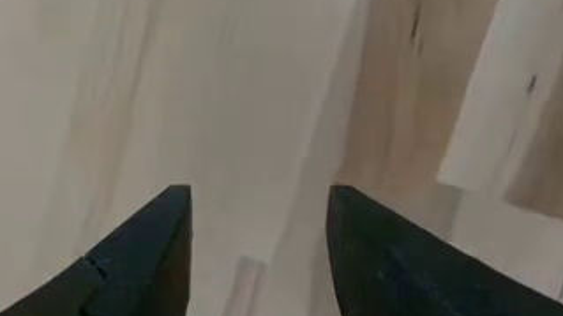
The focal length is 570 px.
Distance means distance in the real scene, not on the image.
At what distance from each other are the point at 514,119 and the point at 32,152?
173mm

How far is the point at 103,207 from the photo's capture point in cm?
21.3

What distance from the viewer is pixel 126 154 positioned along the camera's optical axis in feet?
0.684

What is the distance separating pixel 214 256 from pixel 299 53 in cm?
8.1

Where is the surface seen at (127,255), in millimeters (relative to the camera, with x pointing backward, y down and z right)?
(-74, 13, -20)

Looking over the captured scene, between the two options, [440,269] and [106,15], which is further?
[106,15]

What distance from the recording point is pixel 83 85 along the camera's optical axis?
20.5 cm

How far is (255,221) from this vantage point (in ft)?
0.692

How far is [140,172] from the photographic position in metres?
0.209

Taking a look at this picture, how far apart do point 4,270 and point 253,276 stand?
0.099 meters

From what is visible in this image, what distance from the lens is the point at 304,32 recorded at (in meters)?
0.198

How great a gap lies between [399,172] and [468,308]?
0.458ft

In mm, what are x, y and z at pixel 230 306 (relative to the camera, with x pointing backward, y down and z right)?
(-217, 55, -20)

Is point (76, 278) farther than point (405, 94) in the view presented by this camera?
No

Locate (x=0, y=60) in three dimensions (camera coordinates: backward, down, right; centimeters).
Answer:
(-20.4, -3.7, -10.7)

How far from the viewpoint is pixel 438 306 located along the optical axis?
0.228ft

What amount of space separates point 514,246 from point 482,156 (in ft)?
0.109

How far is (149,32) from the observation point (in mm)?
200

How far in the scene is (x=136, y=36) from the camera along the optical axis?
20.0 cm

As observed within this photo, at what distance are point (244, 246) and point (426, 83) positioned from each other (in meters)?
0.086
